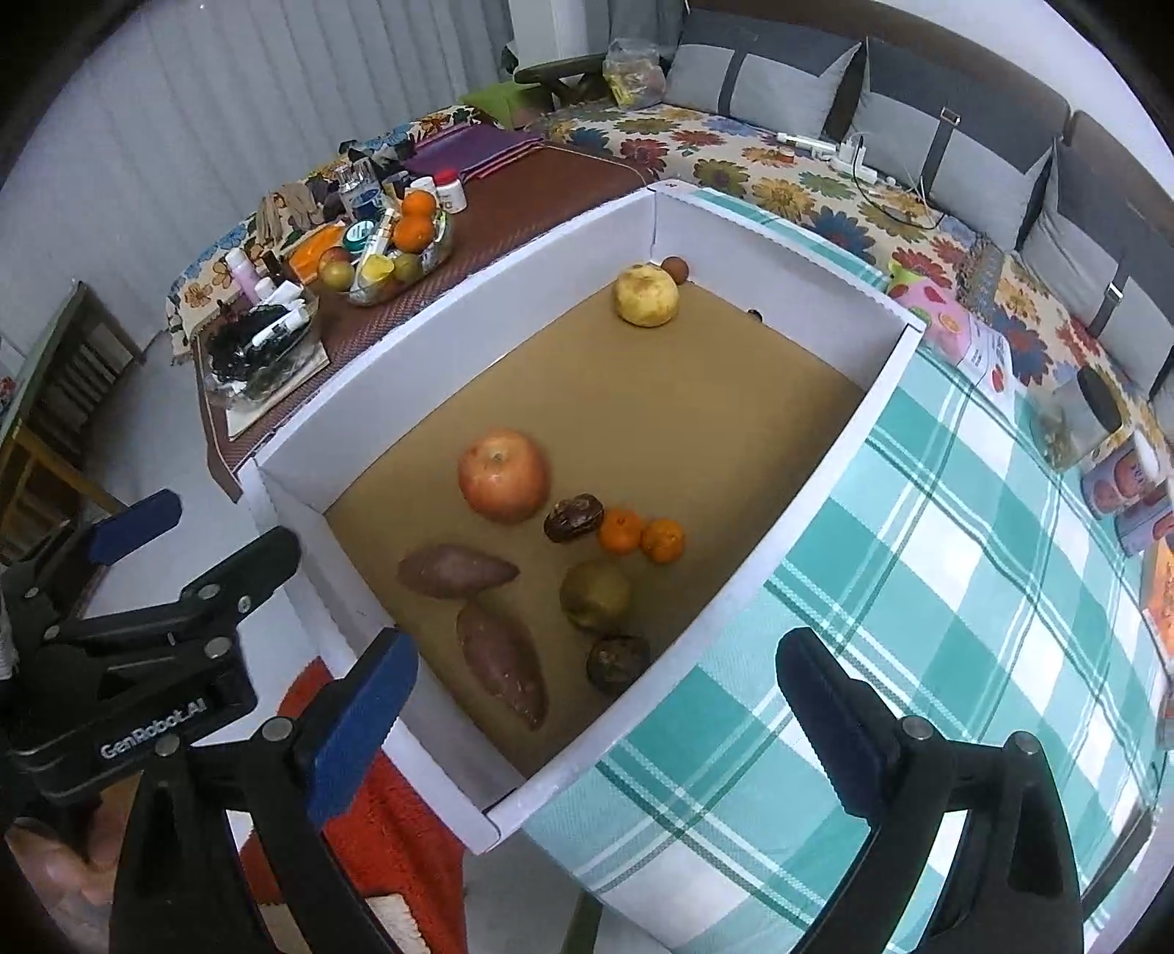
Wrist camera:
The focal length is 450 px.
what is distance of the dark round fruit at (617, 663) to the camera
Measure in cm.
27.4 centimeters.
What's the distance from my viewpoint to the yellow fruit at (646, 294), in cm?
38.4 centimeters.
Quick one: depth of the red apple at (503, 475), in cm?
30.6 centimeters.
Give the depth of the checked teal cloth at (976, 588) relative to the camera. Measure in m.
0.292 meters.
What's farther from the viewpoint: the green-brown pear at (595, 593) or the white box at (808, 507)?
The green-brown pear.
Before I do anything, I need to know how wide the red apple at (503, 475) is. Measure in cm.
6.8 centimeters.
